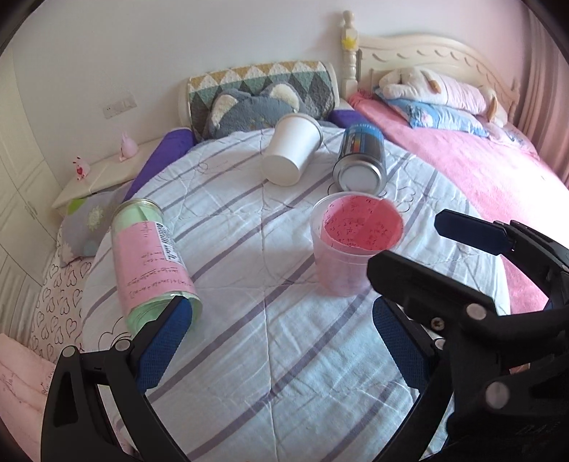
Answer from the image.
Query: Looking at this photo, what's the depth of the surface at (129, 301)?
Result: 126 millimetres
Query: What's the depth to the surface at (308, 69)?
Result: 843 millimetres
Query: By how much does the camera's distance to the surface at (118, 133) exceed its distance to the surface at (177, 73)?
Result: 157 millimetres
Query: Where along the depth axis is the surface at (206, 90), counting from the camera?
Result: 834 millimetres
